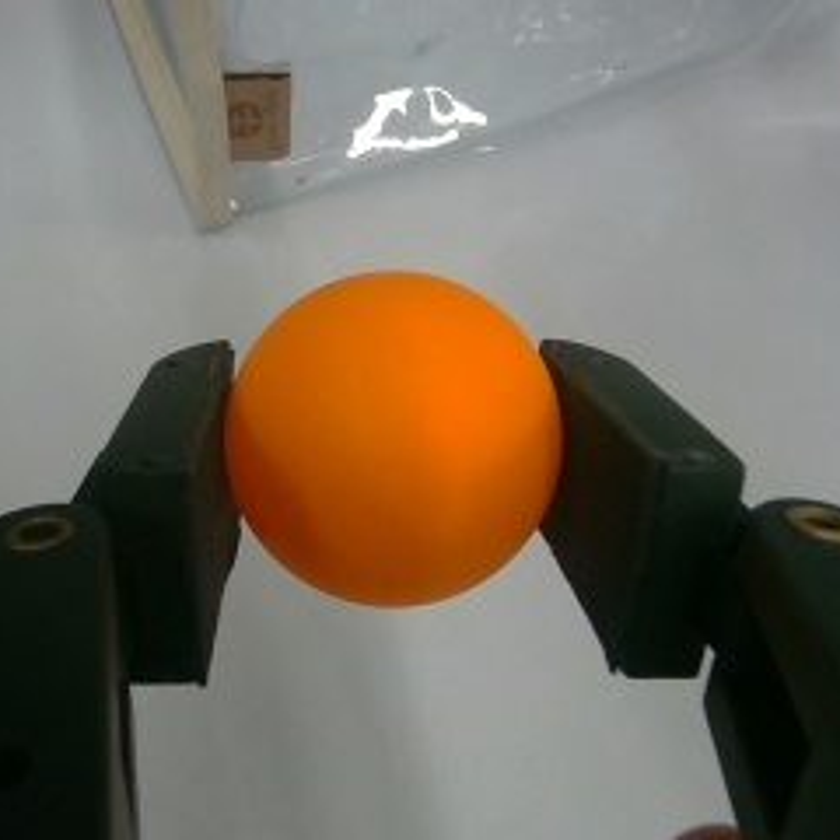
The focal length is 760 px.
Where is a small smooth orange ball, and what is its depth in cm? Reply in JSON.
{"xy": [390, 421], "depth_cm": 8.7}
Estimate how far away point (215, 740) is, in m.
0.210
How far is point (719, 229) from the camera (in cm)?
23.3
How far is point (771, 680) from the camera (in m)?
0.067
